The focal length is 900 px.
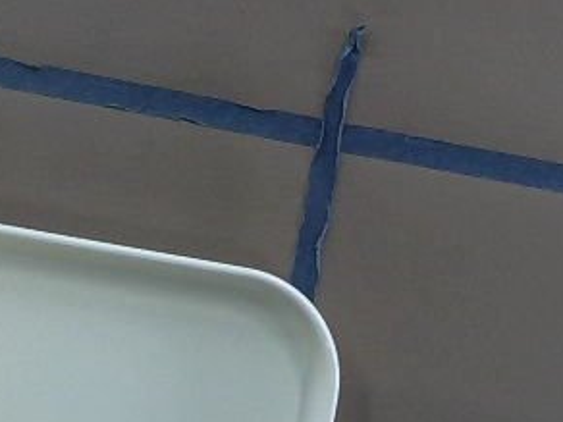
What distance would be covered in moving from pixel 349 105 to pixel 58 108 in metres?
0.10

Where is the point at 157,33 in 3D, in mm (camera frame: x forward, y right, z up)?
(304, -42, 60)

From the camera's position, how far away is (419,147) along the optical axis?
0.30 m

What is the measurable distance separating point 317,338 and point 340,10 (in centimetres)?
11.1

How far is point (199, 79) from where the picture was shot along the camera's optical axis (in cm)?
30.3

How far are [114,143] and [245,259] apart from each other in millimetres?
58

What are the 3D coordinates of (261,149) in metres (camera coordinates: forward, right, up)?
(0.301, -0.007, 0.021)

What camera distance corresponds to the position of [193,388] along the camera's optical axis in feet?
0.96

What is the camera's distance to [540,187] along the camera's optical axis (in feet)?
0.99

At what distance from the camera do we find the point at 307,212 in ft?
0.98

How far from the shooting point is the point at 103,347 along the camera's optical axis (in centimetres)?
29.4

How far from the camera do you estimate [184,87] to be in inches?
11.90

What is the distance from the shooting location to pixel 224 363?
0.29 metres

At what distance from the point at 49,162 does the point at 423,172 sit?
0.12 meters

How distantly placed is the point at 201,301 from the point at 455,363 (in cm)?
8.6

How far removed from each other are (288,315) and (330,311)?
0.053 feet

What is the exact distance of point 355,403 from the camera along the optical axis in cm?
29.5

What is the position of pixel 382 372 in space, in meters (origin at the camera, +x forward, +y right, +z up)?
(0.296, 0.033, -0.053)
